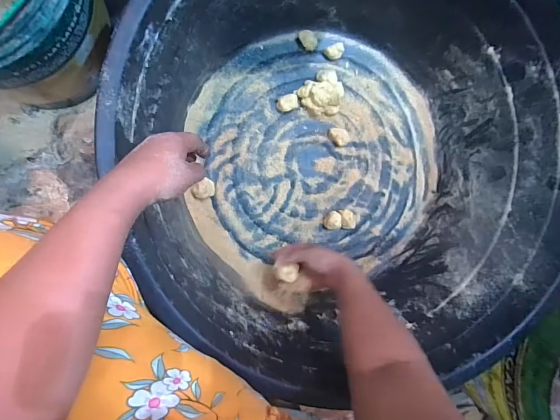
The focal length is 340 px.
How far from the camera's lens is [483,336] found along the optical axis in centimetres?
53.8

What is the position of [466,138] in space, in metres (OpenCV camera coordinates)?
(0.357, -0.139, 0.709)

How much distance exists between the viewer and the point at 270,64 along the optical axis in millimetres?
683

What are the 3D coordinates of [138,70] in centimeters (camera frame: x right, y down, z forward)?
(-18.1, -17.7, 41.8)

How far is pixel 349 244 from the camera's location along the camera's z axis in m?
0.742

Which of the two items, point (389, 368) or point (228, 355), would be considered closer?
point (389, 368)

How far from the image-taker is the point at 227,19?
552mm

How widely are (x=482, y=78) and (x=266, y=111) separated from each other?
1.271 feet

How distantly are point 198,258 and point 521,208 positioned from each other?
0.549m

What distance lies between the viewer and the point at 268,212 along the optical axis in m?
0.699

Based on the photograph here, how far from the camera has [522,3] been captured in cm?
54.3

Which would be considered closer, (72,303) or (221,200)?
(72,303)

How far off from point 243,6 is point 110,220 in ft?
1.489

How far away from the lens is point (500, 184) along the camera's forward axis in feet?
2.152

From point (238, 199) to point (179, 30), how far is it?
32.2 centimetres

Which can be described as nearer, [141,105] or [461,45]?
[141,105]

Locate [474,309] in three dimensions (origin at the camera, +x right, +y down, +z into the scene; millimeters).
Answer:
(304, 158, 580)

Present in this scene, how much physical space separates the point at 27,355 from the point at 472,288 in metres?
0.629

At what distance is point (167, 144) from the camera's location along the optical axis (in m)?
0.333

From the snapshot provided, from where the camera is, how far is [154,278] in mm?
412

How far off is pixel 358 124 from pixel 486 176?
0.830 ft

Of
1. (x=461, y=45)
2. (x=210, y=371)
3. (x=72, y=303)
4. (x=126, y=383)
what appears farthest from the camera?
(x=461, y=45)

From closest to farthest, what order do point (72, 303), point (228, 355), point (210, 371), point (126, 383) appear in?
point (72, 303) < point (126, 383) < point (210, 371) < point (228, 355)
